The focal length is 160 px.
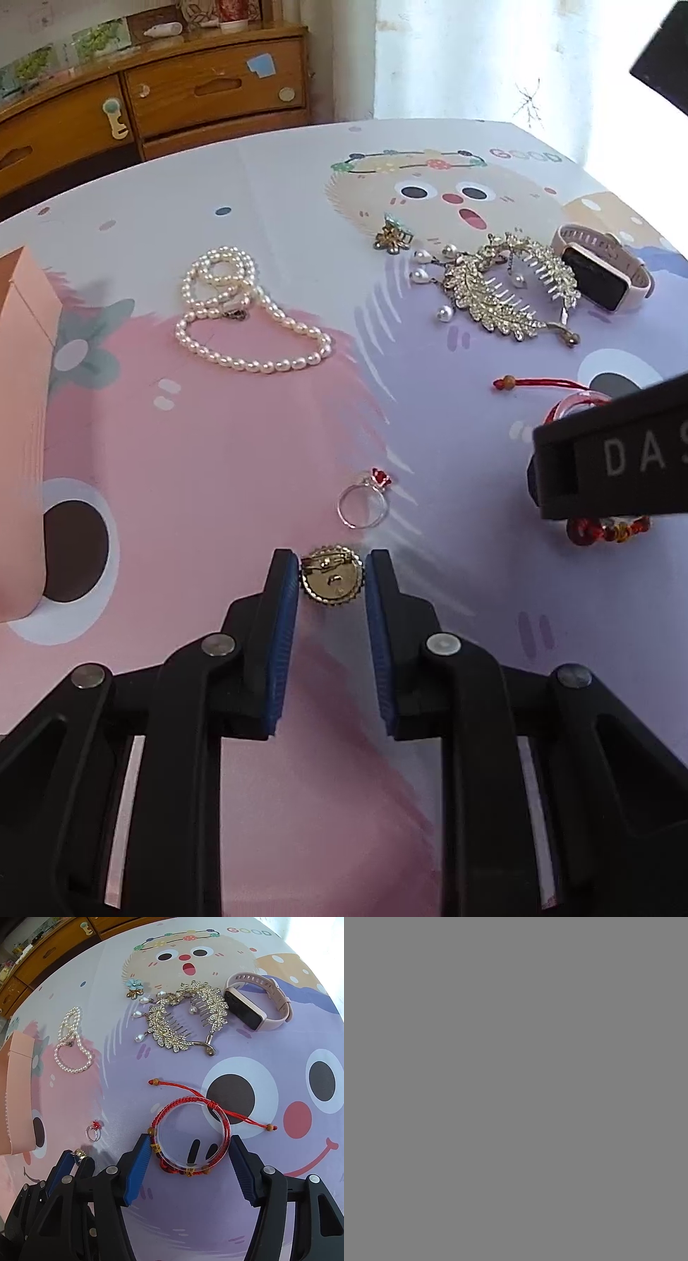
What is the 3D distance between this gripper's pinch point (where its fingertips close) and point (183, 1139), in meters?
0.007

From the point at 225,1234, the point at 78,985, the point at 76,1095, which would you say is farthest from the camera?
the point at 78,985

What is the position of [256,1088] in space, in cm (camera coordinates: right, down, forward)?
(7.0, -0.1, 12.3)

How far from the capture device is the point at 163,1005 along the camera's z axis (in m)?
0.139

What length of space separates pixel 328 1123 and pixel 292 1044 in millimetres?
90

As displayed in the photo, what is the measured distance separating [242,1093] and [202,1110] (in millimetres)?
36

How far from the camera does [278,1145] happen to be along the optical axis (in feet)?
0.367

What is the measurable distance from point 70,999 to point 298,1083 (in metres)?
0.311

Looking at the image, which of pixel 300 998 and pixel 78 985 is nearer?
pixel 300 998

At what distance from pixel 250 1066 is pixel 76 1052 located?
184mm

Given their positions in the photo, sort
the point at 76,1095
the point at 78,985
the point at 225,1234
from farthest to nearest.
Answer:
the point at 78,985 → the point at 76,1095 → the point at 225,1234

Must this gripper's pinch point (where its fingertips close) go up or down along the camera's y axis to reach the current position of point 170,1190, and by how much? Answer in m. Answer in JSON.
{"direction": "down", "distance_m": 0.045}

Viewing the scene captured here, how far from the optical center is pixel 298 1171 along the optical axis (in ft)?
0.338

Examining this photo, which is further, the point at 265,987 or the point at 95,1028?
the point at 95,1028

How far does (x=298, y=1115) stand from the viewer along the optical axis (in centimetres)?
11.1

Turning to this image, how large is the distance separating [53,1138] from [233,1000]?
24.7 cm

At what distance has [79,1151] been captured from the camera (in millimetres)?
135

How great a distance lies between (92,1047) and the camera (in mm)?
159

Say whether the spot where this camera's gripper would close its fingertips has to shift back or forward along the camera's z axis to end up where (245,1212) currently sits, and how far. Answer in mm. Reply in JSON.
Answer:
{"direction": "back", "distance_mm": 18}

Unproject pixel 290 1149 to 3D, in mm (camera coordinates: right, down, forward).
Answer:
(104, 53, 109)

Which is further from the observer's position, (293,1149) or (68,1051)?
(68,1051)

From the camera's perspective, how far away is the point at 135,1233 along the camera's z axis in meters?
0.124

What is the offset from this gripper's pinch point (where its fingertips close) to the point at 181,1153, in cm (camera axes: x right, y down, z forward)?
(-0.8, 0.9, 0.1)

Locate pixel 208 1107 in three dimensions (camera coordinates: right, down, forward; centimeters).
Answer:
(2.9, 1.5, 12.8)

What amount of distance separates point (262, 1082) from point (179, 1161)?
0.098 m

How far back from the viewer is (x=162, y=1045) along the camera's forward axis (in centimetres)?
14.1

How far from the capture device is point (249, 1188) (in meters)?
0.062
